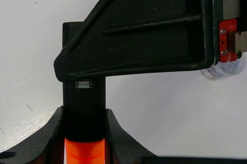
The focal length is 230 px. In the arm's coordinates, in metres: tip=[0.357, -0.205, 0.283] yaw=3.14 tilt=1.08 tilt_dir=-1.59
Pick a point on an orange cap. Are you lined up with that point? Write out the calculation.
Orange cap: at (84, 160)
Where the gripper would land, going straight down: (86, 112)
Gap right in the image ≈ -0.001 m
Gap up in the image ≈ -0.031 m
Image right, in the arm's axes = (cos(yaw), sin(yaw)) = (cos(3.14), sin(3.14)) = (-1.000, 0.002)
Image up, in the arm's axes = (-sin(yaw), cos(yaw)) = (-0.002, -1.000)
Move = gap right * image right + gap up * image up = -0.001 * (-1.000, 0.002) + (-0.031) * (-0.002, -1.000) = (0.001, 0.031) m
New position = tip + move = (0.357, -0.205) + (0.001, 0.031) = (0.358, -0.174) m
Length of the move = sqrt(0.001^2 + 0.031^2) = 0.031 m
Lined up (within 0.02 m)? 0.031 >= 0.02, so no
